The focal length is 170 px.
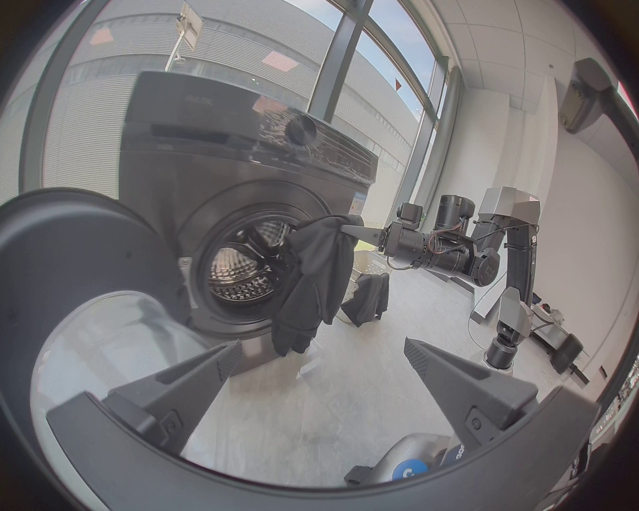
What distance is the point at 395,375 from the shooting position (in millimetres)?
703

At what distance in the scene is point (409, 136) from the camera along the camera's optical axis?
61.24 inches

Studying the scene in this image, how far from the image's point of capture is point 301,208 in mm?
393

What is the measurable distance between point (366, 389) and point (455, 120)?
296.5 centimetres

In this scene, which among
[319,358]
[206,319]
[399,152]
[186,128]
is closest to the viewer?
[186,128]

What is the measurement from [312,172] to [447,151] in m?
2.478

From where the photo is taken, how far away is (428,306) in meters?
1.404

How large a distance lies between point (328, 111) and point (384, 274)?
0.984m

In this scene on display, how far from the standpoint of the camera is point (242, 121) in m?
0.214

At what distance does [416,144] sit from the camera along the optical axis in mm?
1665

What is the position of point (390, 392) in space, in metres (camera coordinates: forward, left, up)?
(0.616, -0.324, -0.625)

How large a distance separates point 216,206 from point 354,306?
785mm

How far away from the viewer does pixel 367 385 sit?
63.7 centimetres

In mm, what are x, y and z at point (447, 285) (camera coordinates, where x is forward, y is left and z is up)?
(2030, -1780, -430)

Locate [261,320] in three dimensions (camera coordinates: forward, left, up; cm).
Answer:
(47.7, 17.0, -19.5)

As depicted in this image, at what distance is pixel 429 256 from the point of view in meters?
0.231

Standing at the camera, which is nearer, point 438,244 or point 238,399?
point 438,244

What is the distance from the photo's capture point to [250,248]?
2.199 ft

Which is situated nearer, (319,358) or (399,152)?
(319,358)

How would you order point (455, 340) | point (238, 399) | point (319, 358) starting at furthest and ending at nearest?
point (455, 340), point (319, 358), point (238, 399)

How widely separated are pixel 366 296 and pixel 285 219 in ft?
2.030

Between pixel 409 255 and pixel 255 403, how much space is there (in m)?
0.673

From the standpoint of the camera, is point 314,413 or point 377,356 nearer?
point 314,413
